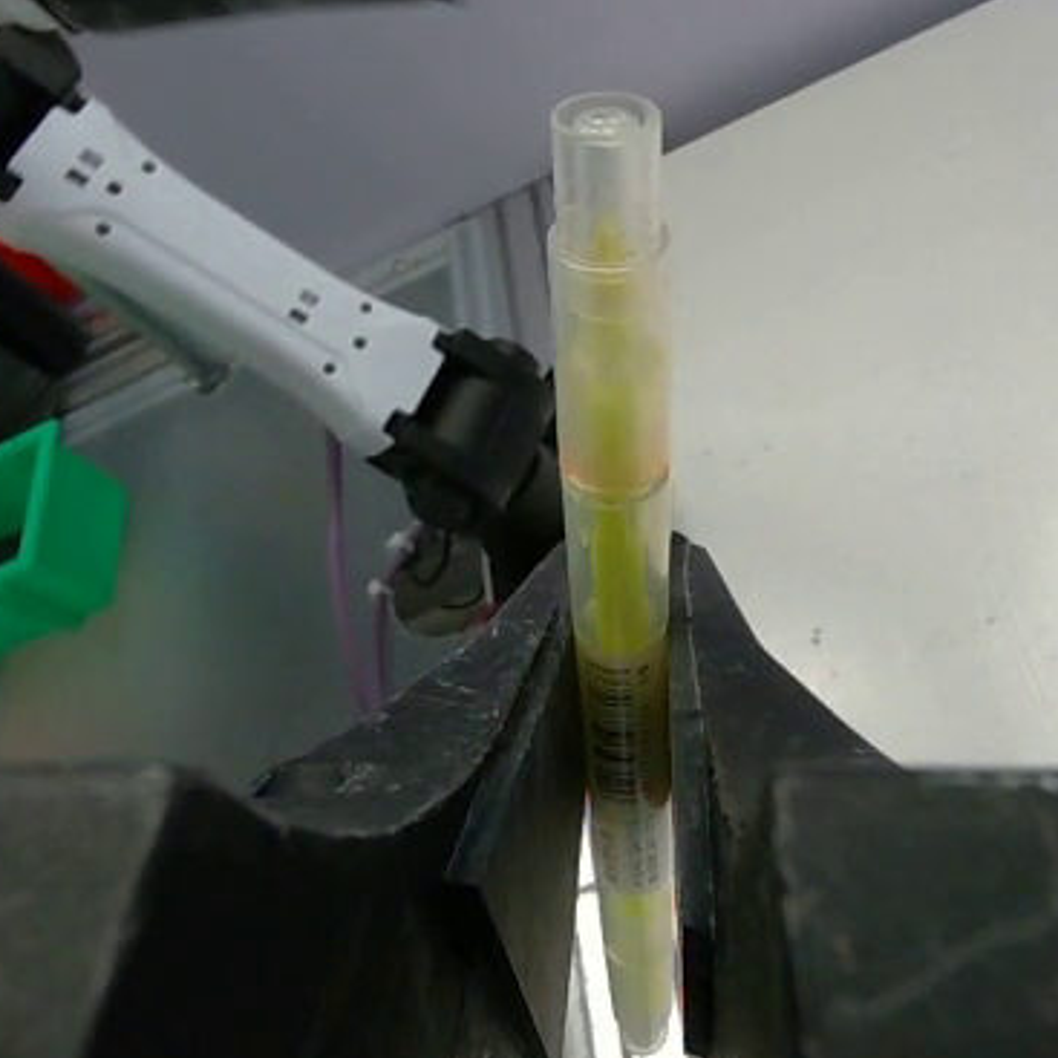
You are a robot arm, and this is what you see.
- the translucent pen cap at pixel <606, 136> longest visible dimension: 1.3 centimetres
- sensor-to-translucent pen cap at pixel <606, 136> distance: 8.3 centimetres
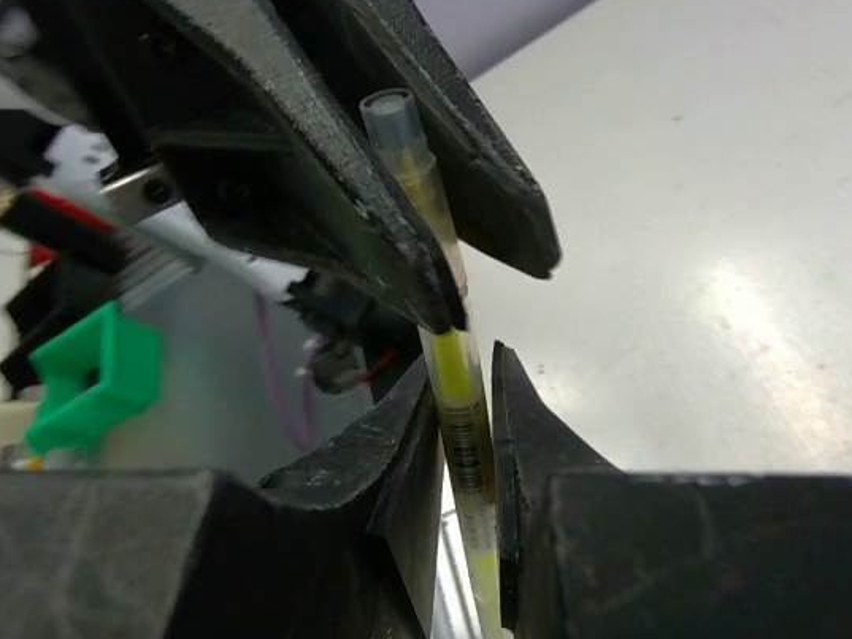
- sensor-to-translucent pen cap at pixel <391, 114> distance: 8.5 centimetres
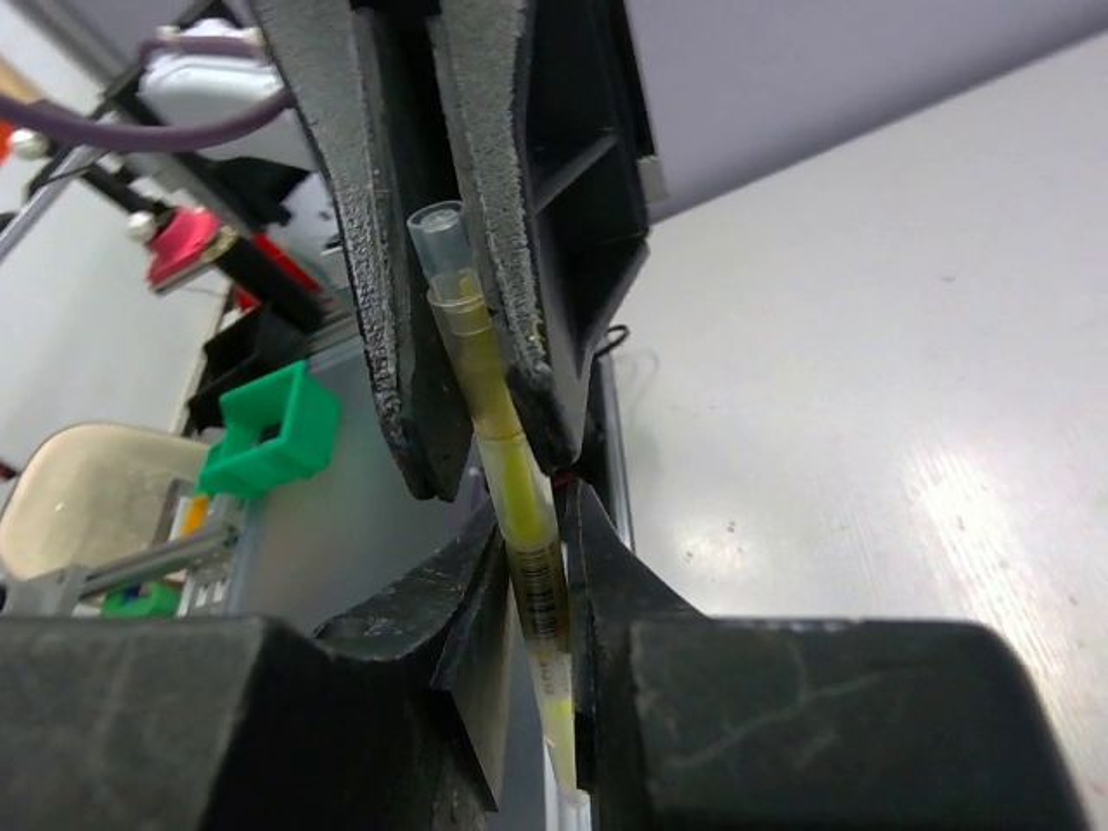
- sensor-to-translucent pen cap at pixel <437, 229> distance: 8.2 centimetres
